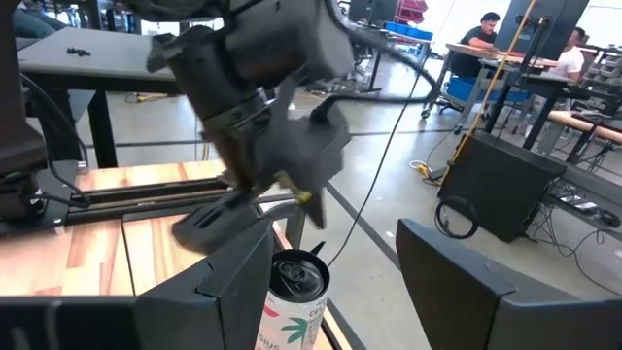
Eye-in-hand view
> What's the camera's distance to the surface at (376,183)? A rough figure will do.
Approximately 2.61 m.
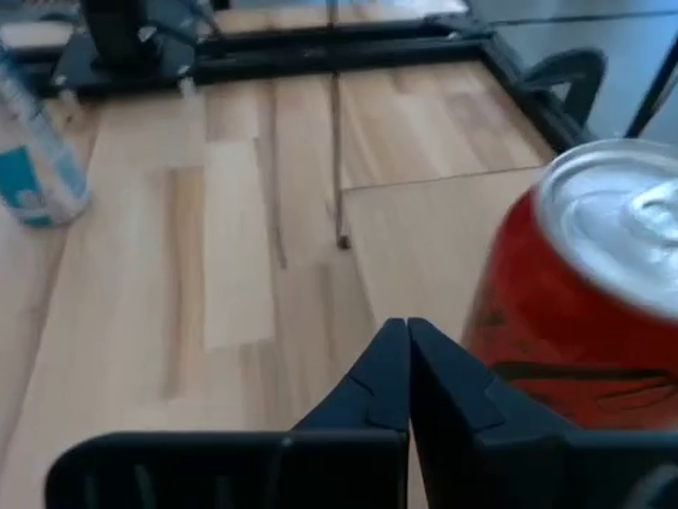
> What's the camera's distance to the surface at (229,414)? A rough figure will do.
Approximately 0.24 m.
